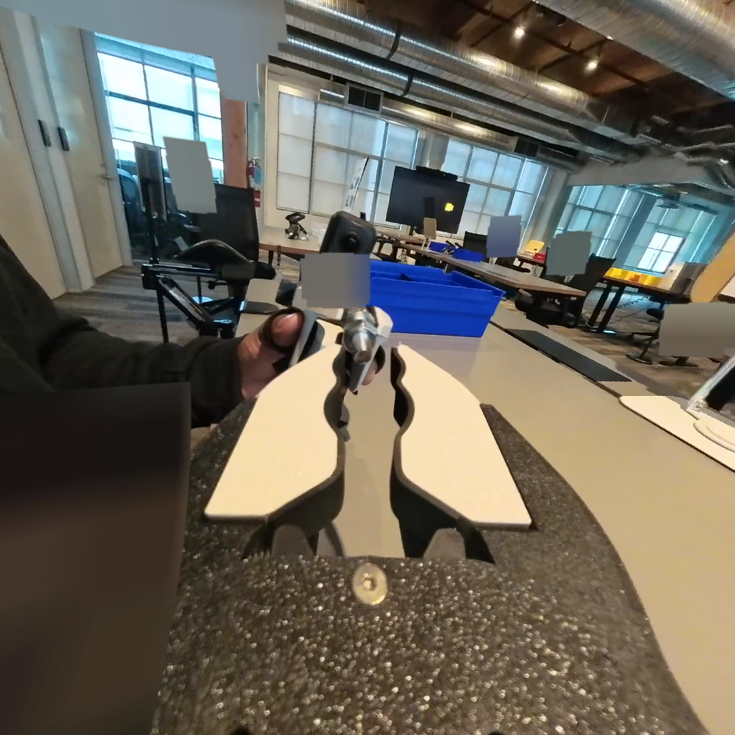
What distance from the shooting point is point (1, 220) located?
6.288 feet

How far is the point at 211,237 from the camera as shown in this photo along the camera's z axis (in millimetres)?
2363

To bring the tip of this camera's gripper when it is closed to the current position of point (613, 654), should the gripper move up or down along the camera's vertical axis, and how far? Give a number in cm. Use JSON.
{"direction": "down", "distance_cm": 5.2}

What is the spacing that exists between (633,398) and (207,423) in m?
0.606

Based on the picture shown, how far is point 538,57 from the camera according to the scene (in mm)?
4106

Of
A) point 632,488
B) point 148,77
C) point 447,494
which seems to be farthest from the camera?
point 148,77

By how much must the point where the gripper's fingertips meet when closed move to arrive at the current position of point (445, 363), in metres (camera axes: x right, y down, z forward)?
(0.128, 0.003, 0.363)

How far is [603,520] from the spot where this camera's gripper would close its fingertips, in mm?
268

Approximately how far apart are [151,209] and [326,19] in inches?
146.66

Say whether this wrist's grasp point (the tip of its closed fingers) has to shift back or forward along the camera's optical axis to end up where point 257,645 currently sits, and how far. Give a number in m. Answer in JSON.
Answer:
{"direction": "back", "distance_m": 0.101}

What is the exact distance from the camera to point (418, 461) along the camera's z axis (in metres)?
0.073

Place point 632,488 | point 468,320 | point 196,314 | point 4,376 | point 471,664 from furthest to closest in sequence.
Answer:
1. point 468,320
2. point 196,314
3. point 632,488
4. point 4,376
5. point 471,664

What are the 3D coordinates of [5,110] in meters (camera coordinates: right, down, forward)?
(-2.298, -1.630, 1.958)

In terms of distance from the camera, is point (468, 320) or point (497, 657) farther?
point (468, 320)

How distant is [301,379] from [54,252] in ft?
11.371

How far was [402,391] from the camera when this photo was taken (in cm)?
9.7

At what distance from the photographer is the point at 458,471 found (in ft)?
0.232

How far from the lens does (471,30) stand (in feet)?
12.901

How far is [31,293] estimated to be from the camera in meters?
0.291

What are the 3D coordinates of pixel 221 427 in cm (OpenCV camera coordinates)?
(-3.9, 1.6, 8.2)

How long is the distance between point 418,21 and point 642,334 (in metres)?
5.077

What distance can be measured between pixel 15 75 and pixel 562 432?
140.61 inches

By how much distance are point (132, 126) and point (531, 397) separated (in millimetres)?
6558

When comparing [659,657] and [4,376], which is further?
[4,376]

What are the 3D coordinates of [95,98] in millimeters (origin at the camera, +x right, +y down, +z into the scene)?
(-2585, -2560, 2931)

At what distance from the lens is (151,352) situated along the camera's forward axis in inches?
11.81

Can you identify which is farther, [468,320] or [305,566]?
[468,320]
